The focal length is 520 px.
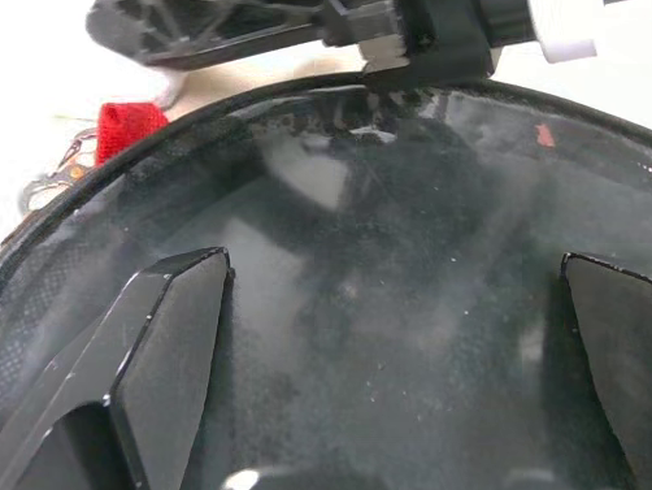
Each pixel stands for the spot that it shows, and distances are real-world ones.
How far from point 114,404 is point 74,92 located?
0.334ft

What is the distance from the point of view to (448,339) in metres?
0.105

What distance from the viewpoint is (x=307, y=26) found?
0.103 metres

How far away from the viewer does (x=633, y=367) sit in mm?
79

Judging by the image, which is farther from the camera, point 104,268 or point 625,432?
point 104,268

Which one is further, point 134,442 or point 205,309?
point 205,309

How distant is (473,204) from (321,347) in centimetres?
5.3

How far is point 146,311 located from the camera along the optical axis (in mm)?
74

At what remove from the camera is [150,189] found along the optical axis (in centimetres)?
12.6

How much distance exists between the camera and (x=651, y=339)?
0.242ft

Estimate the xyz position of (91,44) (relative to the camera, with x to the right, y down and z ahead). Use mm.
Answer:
(-65, -55, 142)

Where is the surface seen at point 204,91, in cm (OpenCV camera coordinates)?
(-3.3, -4.1, 13.8)

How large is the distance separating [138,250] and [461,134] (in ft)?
0.287

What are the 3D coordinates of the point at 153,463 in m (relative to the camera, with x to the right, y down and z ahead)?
(-0.023, 0.029, 0.070)

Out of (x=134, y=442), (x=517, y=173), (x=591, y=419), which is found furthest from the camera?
(x=517, y=173)

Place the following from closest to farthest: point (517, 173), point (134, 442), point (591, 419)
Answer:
point (134, 442)
point (591, 419)
point (517, 173)

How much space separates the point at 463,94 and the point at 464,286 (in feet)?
0.196

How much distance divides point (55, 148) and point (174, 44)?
1.57 inches

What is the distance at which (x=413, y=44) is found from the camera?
102 mm

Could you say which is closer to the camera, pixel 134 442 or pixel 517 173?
pixel 134 442

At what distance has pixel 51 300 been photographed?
0.352ft

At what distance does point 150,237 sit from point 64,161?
0.027 m

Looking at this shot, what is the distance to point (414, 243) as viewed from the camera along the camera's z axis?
0.391 feet
